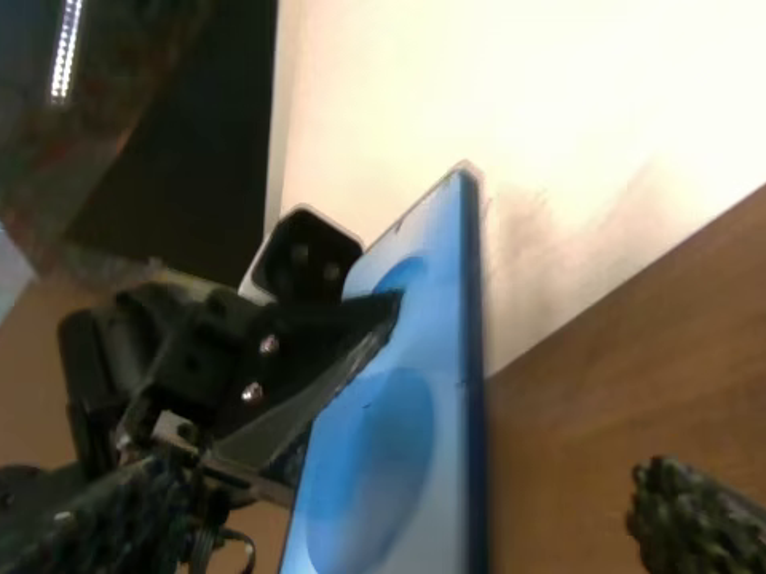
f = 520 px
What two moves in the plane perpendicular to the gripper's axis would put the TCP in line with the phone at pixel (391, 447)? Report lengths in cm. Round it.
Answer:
1 left, then 2 down
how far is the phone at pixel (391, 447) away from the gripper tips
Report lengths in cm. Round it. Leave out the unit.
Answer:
4
